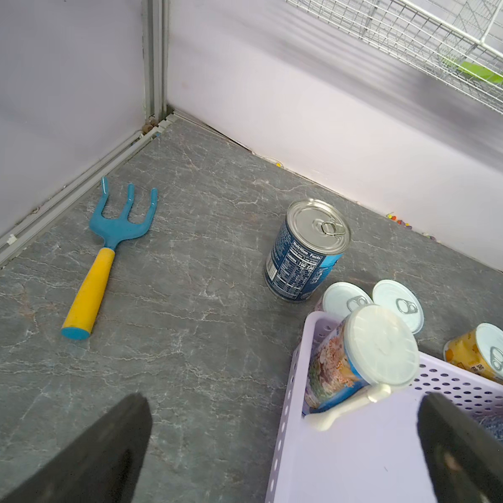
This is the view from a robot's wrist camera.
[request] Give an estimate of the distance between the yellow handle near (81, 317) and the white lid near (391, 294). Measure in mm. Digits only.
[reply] 368
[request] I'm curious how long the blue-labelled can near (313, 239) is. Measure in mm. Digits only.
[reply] 132
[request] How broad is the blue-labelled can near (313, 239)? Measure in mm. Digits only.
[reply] 75
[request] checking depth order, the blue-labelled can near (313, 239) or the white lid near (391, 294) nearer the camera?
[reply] blue-labelled can
